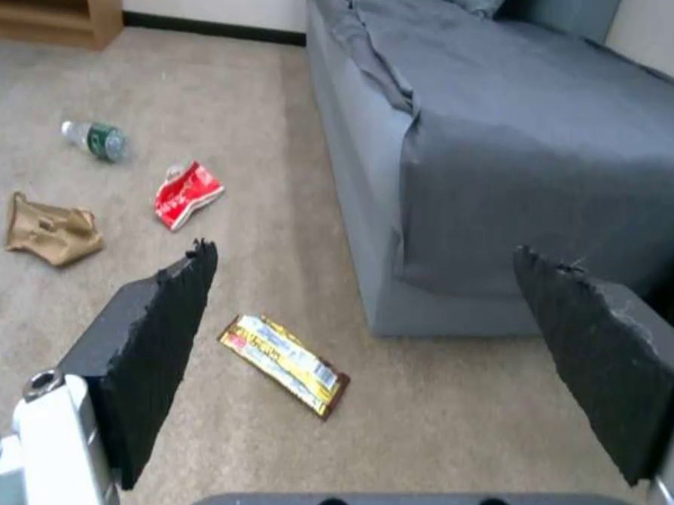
**Question:** Could you check which is nearer to the camera, the spot at pixel x=248, y=74 or the spot at pixel x=480, y=271?
[A] the spot at pixel x=248, y=74
[B] the spot at pixel x=480, y=271
**Answer:** [B]

**Question:** The spot at pixel x=272, y=197 or the spot at pixel x=244, y=442: which one is nearer the camera?
[A] the spot at pixel x=272, y=197
[B] the spot at pixel x=244, y=442
**Answer:** [B]

**Question:** Guess how far the spot at pixel x=431, y=485 is from the lens.
[A] 49.1 centimetres
[B] 34.3 centimetres
[C] 24.0 centimetres
[D] 70.2 centimetres
**Answer:** [A]

**Question:** Is the gap between the camera and the spot at pixel x=471, y=378 smaller than 30 centimetres?
[A] Yes
[B] No
**Answer:** [B]

